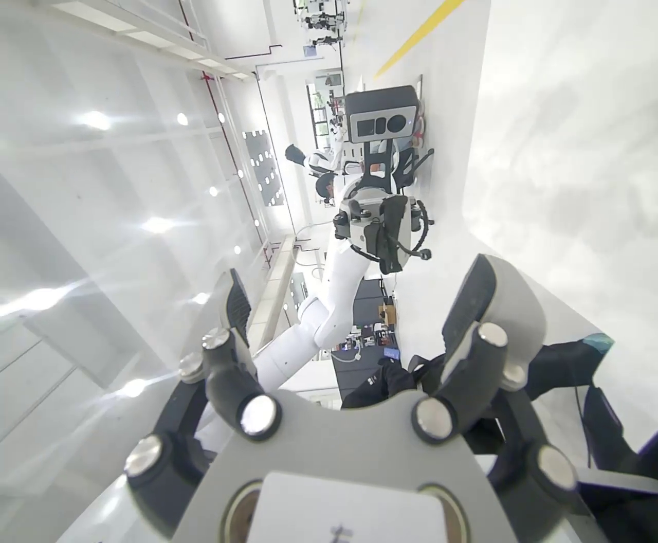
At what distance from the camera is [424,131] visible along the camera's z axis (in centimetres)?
242.9

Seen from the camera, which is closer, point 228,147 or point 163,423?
point 163,423

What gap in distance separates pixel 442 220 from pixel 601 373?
1.794 metres

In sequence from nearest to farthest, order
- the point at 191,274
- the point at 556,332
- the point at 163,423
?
the point at 163,423 < the point at 556,332 < the point at 191,274

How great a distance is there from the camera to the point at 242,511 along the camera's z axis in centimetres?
4.8

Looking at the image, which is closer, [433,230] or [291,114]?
[433,230]

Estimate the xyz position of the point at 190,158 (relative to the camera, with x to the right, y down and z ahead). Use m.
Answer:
(-3.469, -2.092, 5.009)

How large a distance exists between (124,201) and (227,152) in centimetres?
334.4

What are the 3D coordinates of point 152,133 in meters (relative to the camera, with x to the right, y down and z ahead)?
(-3.617, -2.213, 4.222)

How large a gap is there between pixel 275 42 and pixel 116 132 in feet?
13.697

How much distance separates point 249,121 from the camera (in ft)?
21.464

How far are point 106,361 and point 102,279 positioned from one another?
1.221 meters

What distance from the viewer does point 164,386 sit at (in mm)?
4093

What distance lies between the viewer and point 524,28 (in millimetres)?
268

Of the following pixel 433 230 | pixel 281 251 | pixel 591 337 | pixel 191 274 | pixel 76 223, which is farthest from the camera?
pixel 281 251

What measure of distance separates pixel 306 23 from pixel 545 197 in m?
7.339

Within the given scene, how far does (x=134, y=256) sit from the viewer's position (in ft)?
12.178

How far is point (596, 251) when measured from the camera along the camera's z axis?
0.215 metres

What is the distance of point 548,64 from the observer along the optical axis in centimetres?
24.3

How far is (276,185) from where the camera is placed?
713.2cm

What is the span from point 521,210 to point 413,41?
3.003 meters

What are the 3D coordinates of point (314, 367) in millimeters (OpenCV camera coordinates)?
(-792, 2646, 5315)
